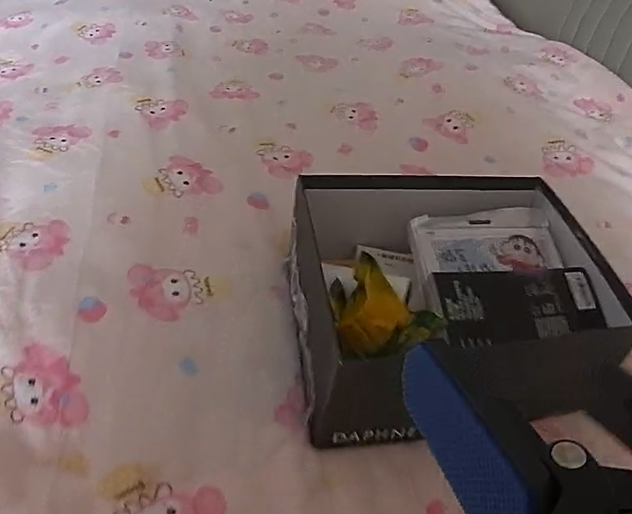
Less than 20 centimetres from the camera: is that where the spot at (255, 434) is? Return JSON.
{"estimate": false}
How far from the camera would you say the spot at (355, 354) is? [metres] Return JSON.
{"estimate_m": 0.447}
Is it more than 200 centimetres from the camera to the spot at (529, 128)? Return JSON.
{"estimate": false}
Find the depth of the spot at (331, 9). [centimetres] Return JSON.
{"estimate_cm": 117.6}
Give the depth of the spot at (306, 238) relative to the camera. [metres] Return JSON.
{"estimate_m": 0.473}
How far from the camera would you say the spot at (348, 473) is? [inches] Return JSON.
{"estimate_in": 15.4}
